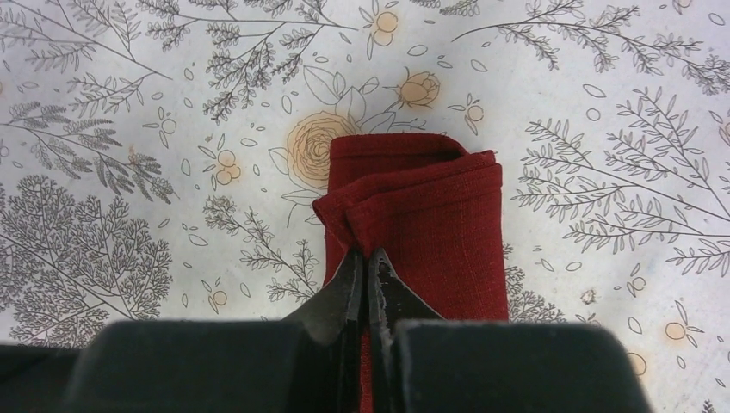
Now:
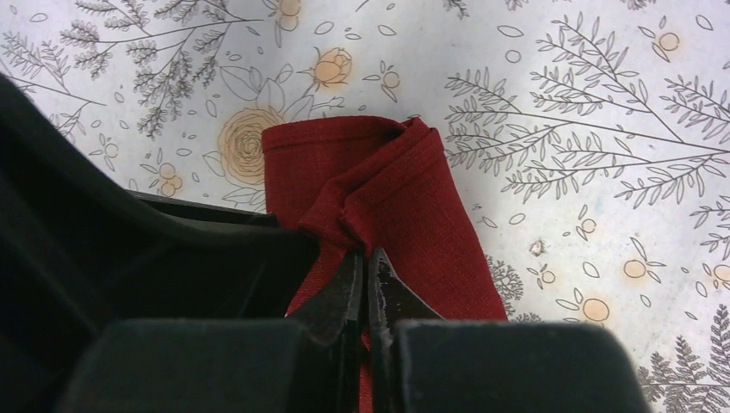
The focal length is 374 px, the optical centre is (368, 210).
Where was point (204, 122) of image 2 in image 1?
[276, 117]
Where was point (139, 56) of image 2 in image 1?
[219, 37]
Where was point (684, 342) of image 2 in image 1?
[711, 406]
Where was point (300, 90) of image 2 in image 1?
[382, 105]
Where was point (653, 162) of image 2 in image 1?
[705, 235]
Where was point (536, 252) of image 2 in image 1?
[587, 301]
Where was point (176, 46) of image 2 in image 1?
[262, 35]
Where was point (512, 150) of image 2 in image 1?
[579, 201]
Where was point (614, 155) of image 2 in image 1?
[671, 222]
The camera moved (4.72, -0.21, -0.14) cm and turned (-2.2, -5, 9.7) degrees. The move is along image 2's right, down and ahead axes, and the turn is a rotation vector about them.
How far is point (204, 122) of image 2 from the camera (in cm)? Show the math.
In image 1: (276, 117)
Lens distortion: small
Without the rotation = (276, 117) rotated by (2.2, 5, -9.7) degrees = (294, 118)
Shift in x = 294 − 204 = 90 px
Pixels from centre = 294 − 368 = -74 px
Depth = (focal length × move right − pixels from centre × move ahead) ÷ shift = (374 × 4.72 − (-74) × (-0.14)) ÷ 90 = (1765.28 − 10.36) ÷ 90 = 1754.92 ÷ 90 = 19.5 cm
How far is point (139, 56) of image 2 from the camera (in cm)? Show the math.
In image 1: (219, 37)
Lens distortion: small
Without the rotation = (219, 37) rotated by (2.2, 5, -9.7) degrees = (226, 50)
Shift in x = 226 − 139 = 87 px
Pixels from centre = 226 − 368 = -142 px
Depth = (focal length × move right − pixels from centre × move ahead) ÷ shift = (374 × 4.72 − (-142) × (-0.14)) ÷ 87 = (1765.28 − 19.88) ÷ 87 = 1745.4 ÷ 87 = 20.1 cm
